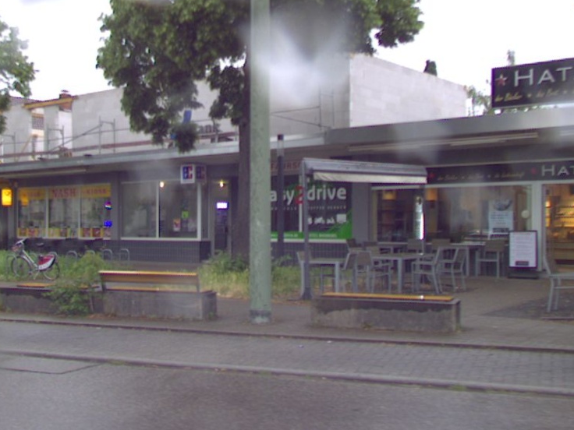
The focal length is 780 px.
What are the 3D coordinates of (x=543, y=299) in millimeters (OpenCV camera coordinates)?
(4772, 1558, 15445)

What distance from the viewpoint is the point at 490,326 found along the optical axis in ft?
37.7

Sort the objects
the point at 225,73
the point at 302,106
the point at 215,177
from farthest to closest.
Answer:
the point at 215,177 > the point at 302,106 > the point at 225,73

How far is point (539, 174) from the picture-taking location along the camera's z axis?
20.4 metres

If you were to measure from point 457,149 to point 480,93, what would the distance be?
2087cm

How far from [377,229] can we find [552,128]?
5.94 metres

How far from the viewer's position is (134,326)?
11.7 meters

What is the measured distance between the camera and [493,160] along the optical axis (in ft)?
68.5

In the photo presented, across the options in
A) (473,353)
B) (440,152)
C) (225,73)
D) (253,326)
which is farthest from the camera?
(440,152)

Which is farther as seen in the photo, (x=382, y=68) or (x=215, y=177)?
(x=215, y=177)

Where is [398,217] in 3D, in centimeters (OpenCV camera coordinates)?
(325, 7, 2391)

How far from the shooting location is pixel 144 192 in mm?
29894

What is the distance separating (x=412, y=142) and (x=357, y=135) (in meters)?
1.51

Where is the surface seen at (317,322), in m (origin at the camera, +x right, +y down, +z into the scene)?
(0.40, 1.50, 11.28)

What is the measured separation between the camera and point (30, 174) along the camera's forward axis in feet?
97.2

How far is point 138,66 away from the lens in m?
18.0

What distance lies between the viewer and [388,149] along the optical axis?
69.2 feet

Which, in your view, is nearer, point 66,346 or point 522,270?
point 66,346

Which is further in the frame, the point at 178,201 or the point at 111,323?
the point at 178,201

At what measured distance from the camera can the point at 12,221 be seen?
32.2 meters

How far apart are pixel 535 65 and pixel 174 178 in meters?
12.6

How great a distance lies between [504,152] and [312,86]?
5.90 meters

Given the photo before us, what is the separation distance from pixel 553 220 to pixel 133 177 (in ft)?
47.1
